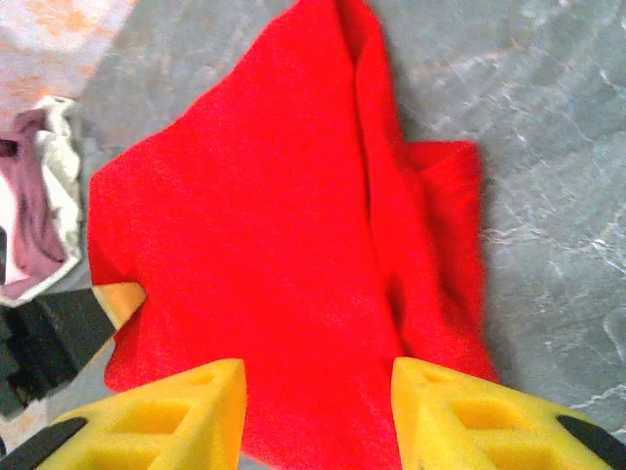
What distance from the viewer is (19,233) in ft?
1.395

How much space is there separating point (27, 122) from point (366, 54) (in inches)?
19.11

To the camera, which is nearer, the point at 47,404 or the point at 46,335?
the point at 46,335

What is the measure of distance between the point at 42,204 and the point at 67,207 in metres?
0.025

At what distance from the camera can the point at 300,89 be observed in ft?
0.596

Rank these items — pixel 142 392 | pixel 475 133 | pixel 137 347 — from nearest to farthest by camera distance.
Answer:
1. pixel 142 392
2. pixel 475 133
3. pixel 137 347

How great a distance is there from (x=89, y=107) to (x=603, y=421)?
51.0 centimetres

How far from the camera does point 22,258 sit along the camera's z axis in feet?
1.411

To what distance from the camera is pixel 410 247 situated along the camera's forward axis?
0.477 feet

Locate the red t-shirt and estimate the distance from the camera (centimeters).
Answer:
(264,225), 20.5 centimeters

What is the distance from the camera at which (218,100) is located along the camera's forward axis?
222 mm

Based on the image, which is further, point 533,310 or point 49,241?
point 49,241

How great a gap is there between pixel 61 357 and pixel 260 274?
6.19 inches

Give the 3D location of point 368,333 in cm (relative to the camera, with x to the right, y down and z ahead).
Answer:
(2.2, 4.3, 16.2)

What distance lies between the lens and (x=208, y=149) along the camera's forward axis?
0.230 meters

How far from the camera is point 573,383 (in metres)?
0.121

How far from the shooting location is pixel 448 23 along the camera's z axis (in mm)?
148

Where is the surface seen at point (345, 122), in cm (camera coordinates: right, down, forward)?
(1.3, -4.8, 16.8)
